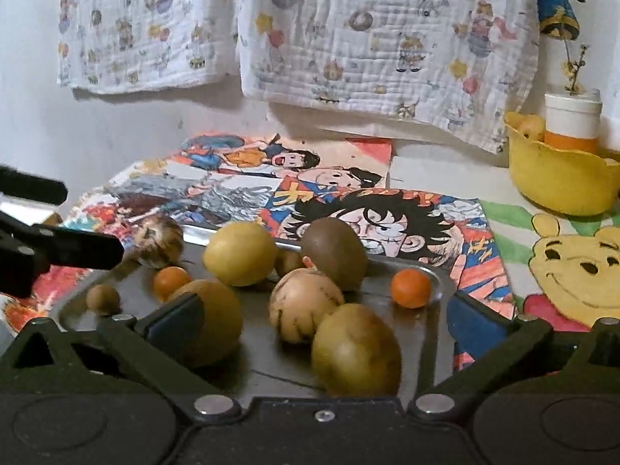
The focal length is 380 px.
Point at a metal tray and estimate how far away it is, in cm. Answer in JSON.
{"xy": [266, 365], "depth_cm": 24.0}
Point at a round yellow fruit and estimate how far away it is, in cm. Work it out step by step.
Position in the image: (240, 254)
Edge pixels: (215, 233), (268, 274)
Span in the image = sqrt((268 - 215)**2 + (274 - 233)**2) = 67 px
True span ~ 5.6 cm
Distance from the camera = focal length * true span / span in the image = 380 * 5.6 / 67 = 31.8 cm
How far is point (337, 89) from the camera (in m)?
0.58
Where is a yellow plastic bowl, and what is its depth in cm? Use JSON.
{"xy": [577, 183], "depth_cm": 38.3}
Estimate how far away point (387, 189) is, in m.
0.49
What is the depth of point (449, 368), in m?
0.21
